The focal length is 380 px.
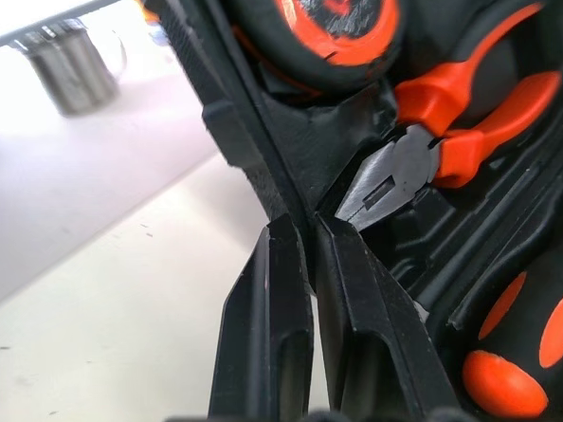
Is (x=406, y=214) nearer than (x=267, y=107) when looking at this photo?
No

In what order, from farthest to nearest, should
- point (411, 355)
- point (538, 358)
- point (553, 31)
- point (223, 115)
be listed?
point (553, 31) > point (538, 358) > point (223, 115) > point (411, 355)

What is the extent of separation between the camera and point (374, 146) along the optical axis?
11.7 cm

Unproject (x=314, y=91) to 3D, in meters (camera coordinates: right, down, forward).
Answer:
(0.009, -0.031, 0.098)

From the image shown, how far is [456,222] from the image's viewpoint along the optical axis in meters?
0.13

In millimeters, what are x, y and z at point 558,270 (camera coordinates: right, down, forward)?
(91, 20, 123)

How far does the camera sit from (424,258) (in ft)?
0.42

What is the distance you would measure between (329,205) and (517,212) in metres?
0.08

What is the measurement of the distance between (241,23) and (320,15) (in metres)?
0.02

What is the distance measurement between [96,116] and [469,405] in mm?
380

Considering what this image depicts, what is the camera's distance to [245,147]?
0.09 meters

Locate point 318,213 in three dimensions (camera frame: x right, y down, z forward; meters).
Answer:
(0.010, 0.001, 0.099)

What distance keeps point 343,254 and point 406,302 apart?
1.5cm

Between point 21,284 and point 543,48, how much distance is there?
275 mm

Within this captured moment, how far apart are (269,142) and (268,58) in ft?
0.06

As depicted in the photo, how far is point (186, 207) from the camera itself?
21.1cm

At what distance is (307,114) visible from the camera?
0.10m

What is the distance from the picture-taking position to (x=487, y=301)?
0.417 feet

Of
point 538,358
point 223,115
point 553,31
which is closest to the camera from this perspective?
point 223,115

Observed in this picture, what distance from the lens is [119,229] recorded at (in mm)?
213

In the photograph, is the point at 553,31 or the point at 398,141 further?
the point at 553,31

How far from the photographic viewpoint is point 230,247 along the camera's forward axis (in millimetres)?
180

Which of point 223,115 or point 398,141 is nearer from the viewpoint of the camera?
point 223,115
